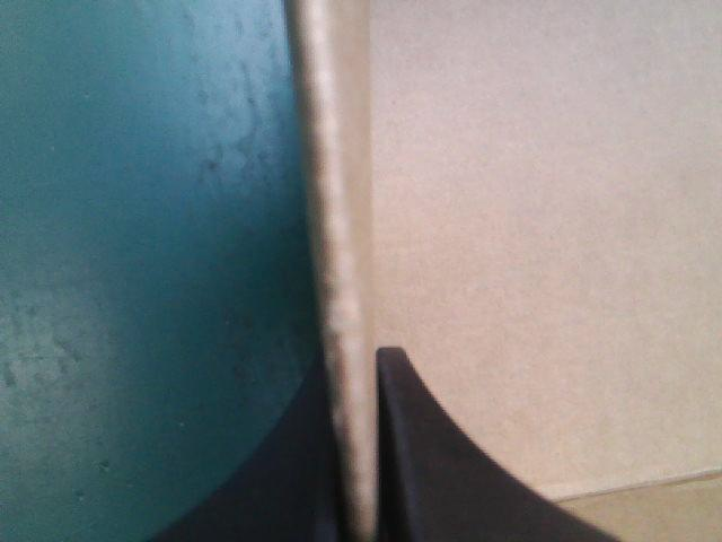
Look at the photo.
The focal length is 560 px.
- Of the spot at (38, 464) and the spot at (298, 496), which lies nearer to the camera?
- The spot at (298, 496).
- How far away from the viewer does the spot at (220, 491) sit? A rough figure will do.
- 0.07 meters.
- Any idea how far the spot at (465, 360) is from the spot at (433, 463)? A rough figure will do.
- 0.11 meters.
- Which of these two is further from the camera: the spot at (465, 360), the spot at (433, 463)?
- The spot at (465, 360).
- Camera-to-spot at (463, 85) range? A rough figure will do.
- 0.17 meters.
